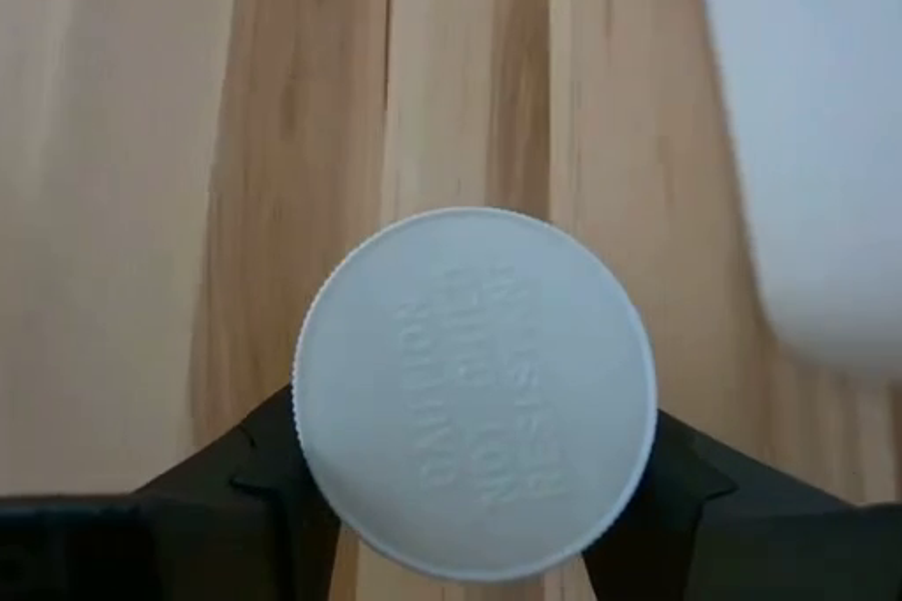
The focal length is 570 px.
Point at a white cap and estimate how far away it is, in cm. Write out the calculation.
Position in the image: (474, 378)
Opposite edges: (293, 394), (654, 394)
Span in pixels = 654 - 293 = 361 px
True span ≈ 4.7 cm
Distance = focal length × true span / span in pixels = 570 × 4.7 / 361 = 7.4 cm
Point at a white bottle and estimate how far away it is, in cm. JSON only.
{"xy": [837, 37], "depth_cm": 16.8}
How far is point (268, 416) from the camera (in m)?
0.078
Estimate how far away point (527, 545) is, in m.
0.071
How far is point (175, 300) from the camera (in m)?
0.147
